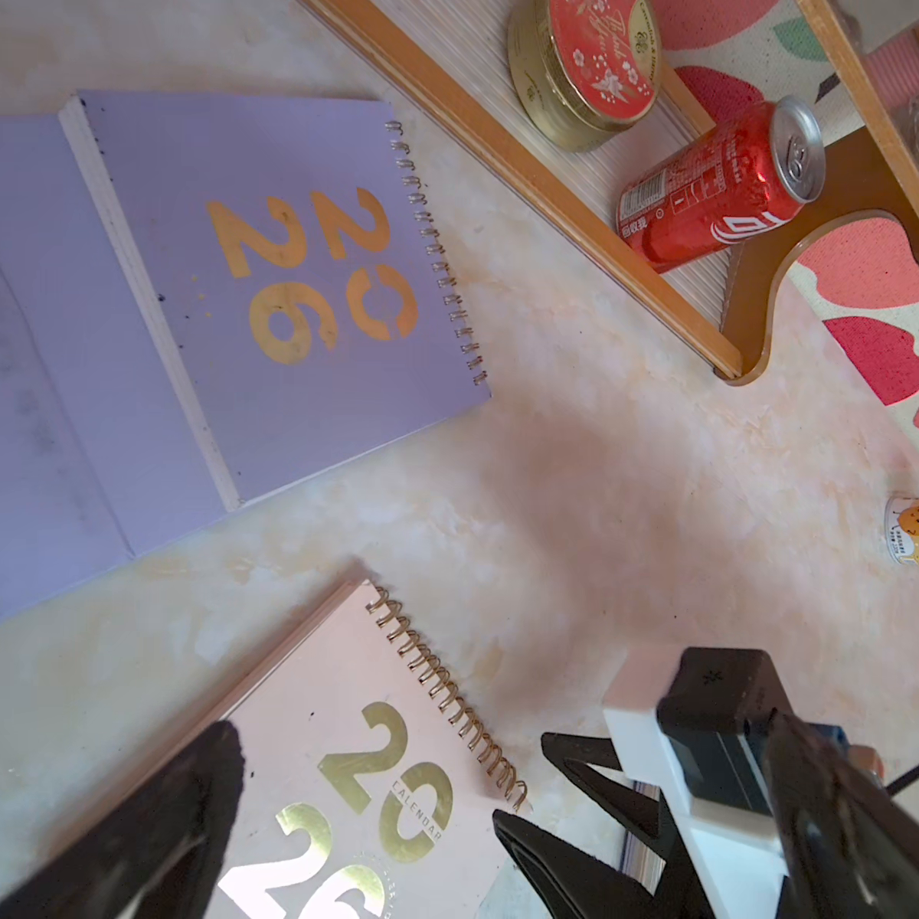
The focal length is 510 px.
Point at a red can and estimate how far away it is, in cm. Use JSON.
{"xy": [741, 180], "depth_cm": 28.5}
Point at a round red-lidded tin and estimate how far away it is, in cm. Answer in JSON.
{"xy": [583, 46], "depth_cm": 30.3}
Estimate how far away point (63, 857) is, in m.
0.065
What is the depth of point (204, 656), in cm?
20.0
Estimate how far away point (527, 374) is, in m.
0.311
